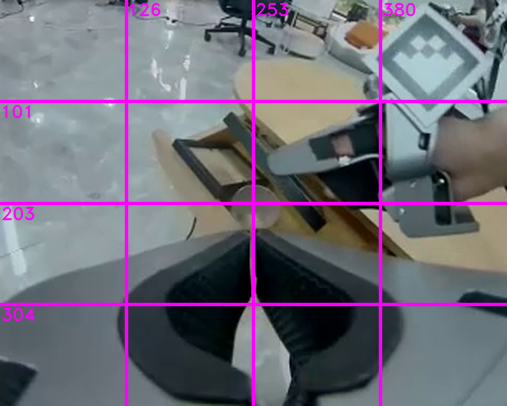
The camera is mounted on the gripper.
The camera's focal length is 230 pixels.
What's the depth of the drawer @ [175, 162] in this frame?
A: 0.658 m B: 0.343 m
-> B: 0.343 m
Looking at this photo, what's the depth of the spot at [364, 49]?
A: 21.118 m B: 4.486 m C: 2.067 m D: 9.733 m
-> C: 2.067 m
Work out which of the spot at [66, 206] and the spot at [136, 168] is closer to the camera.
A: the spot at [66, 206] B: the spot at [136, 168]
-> A: the spot at [66, 206]
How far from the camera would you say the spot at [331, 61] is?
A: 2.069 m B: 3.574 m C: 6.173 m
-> A: 2.069 m
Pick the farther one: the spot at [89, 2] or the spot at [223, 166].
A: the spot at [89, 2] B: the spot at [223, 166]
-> A: the spot at [89, 2]
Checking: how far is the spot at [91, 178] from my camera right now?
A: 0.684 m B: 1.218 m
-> A: 0.684 m
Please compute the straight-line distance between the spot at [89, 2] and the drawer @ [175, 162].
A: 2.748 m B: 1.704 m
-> A: 2.748 m
